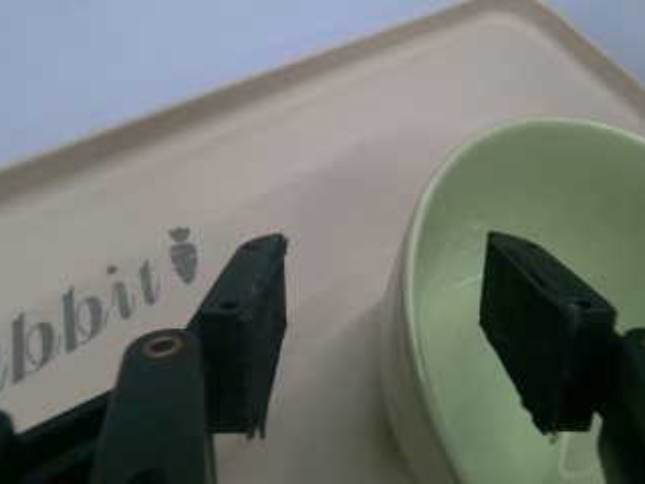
Give the pixel coordinates of the tray.
Answer: (246, 172)
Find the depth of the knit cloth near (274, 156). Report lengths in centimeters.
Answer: I can't see the knit cloth here.
